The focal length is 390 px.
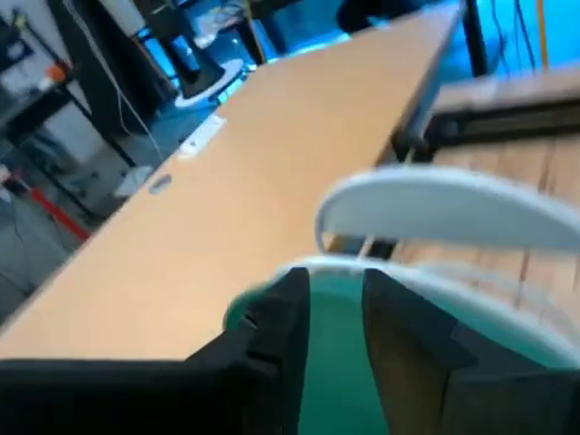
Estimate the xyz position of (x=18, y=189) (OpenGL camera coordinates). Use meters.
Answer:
(-1.726, 0.181, -2.458)

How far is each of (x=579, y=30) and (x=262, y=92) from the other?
1786 mm

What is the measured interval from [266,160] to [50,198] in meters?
2.483

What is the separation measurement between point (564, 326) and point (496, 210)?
0.226m

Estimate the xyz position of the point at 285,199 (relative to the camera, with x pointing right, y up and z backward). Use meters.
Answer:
(-0.008, 0.031, -0.693)

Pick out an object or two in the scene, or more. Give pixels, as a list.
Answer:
- light green plate (335,361)

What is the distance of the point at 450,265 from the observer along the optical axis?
41.1 centimetres

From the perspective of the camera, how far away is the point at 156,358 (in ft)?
1.799

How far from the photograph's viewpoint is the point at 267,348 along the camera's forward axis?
0.063 meters

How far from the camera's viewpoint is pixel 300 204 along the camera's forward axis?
2.158ft

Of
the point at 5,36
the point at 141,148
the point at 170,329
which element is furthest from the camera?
the point at 141,148

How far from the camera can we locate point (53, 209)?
7.896 ft

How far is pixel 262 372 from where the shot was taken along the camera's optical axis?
5.2 centimetres

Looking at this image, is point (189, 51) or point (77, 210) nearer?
point (189, 51)

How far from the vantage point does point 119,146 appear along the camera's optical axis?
3.432 m

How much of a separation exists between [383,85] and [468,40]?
130.7 centimetres

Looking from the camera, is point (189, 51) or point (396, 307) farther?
point (189, 51)

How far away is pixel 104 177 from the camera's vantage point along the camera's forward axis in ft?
11.635
